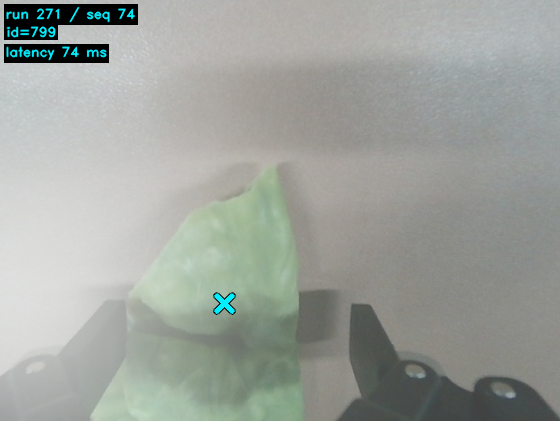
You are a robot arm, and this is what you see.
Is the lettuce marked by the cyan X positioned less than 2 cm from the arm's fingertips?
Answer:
no
